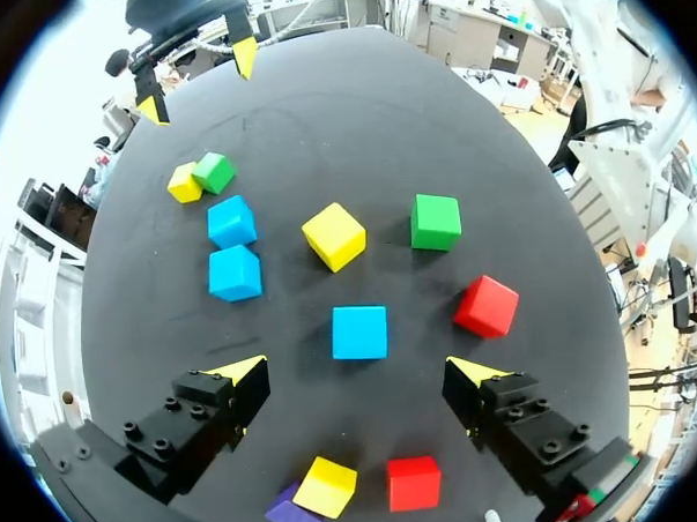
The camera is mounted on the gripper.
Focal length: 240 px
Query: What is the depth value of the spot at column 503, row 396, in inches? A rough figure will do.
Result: 2 in.
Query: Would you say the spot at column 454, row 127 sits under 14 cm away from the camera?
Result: No.
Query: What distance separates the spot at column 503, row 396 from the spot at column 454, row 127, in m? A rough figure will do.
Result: 0.27 m.
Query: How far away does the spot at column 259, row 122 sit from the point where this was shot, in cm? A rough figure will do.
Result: 26 cm.
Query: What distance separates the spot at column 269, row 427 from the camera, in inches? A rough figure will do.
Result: 5 in.
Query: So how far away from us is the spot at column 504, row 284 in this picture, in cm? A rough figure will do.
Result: 16 cm.
